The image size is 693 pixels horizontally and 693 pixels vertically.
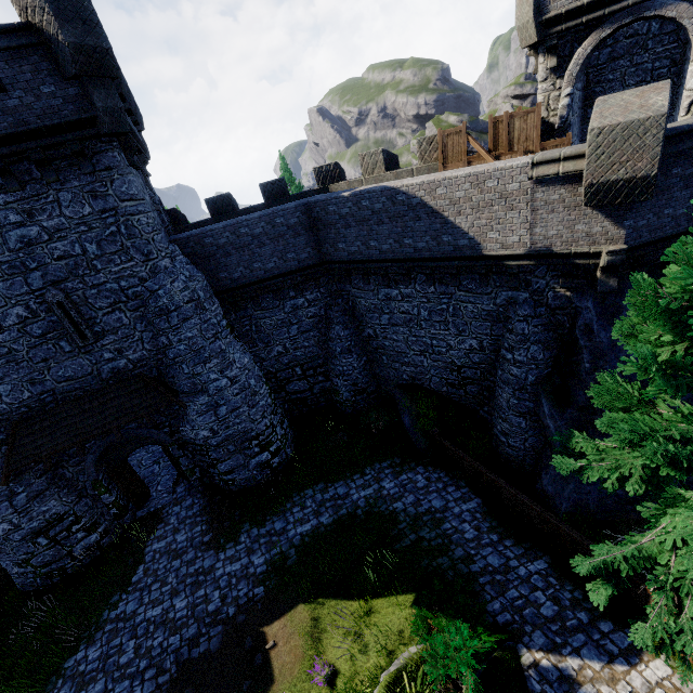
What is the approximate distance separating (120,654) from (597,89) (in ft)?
87.3

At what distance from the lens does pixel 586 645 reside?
25.1ft

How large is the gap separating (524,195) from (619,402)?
6095 millimetres

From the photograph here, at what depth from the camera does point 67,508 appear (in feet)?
44.8

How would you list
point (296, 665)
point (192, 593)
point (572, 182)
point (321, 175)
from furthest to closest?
point (321, 175)
point (192, 593)
point (296, 665)
point (572, 182)

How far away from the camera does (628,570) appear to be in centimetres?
647

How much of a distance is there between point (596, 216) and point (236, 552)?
52.4 feet

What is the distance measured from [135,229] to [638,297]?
13.7 meters

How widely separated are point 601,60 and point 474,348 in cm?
1217

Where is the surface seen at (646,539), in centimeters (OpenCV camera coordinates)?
(579, 372, 667)

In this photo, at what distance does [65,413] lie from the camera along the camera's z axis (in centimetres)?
1253

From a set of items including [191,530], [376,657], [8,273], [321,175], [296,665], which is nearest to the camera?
[376,657]

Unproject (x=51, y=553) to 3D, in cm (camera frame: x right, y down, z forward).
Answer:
(-1140, 801, 1339)

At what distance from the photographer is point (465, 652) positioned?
21.9 ft

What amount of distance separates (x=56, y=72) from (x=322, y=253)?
9553 mm

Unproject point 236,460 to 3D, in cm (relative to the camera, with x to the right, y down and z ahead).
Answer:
(-490, 509, 1544)

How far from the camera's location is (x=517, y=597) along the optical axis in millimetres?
8883

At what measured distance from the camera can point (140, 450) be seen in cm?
1992

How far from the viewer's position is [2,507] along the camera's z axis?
1227 centimetres

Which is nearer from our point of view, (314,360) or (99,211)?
(99,211)

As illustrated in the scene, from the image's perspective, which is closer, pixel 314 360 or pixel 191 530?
pixel 191 530

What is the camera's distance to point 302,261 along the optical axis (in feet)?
50.1

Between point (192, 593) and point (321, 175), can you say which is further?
point (321, 175)
